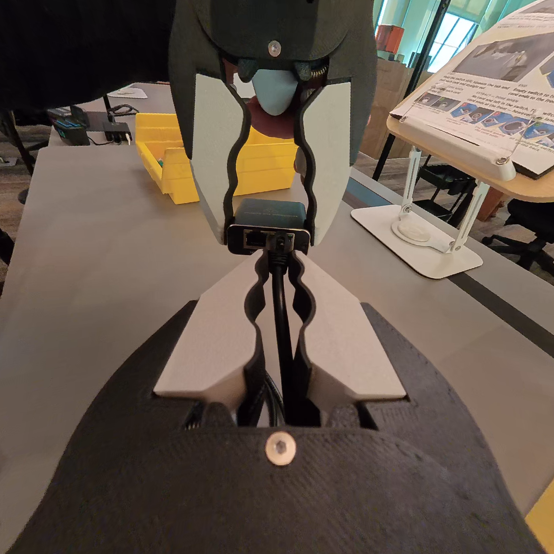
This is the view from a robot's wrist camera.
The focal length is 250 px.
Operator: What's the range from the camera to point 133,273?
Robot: Point 133,273 sits about 331 mm away.
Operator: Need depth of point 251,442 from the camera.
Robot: 50 mm.
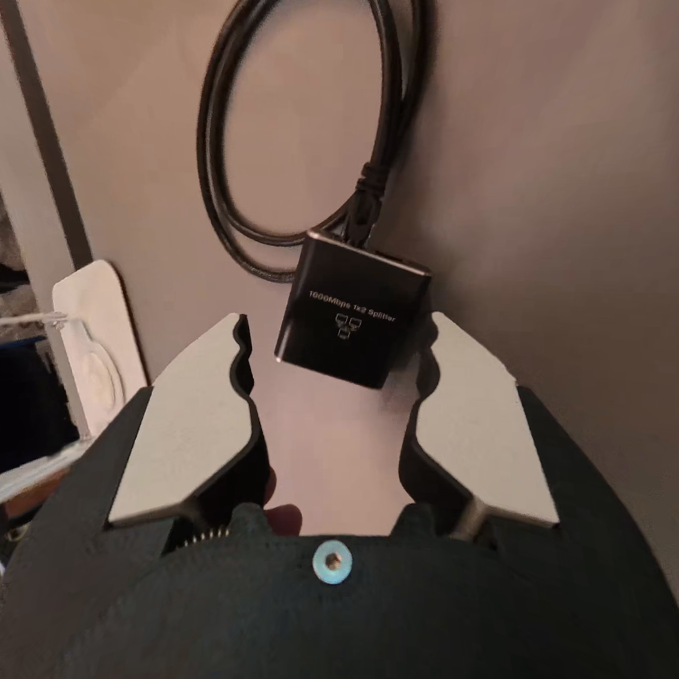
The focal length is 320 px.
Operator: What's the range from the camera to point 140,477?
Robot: Point 140,477 sits about 64 mm away.
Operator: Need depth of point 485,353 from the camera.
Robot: 100 mm.
